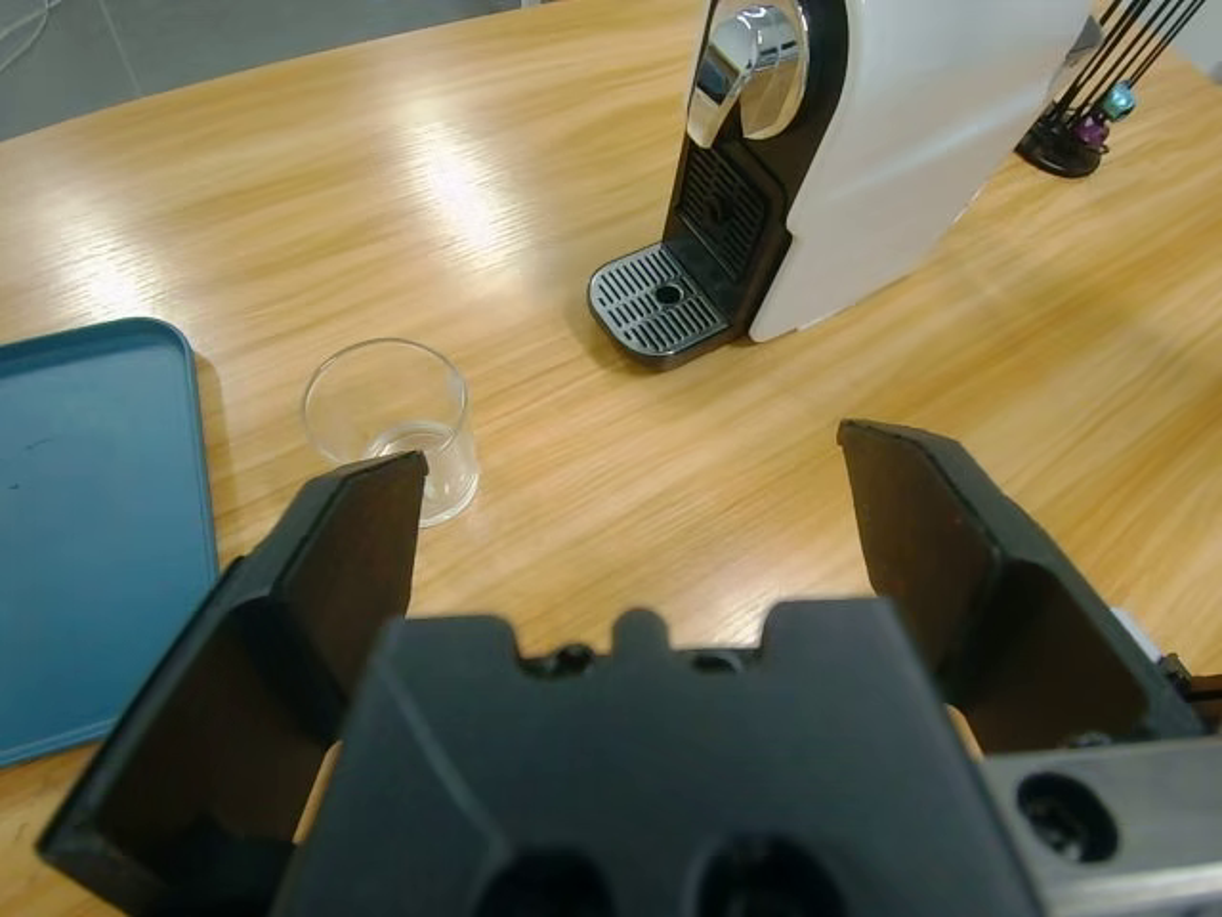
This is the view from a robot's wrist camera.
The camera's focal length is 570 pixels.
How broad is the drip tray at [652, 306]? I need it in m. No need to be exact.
I'd put it at 0.09 m.
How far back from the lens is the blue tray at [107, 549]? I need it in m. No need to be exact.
0.29 m.
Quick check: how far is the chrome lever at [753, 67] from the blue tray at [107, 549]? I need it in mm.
Somewhere around 390 mm.
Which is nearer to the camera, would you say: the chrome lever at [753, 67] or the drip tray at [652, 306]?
I'd say the chrome lever.
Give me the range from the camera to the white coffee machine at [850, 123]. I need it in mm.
Somewhere near 248 mm.
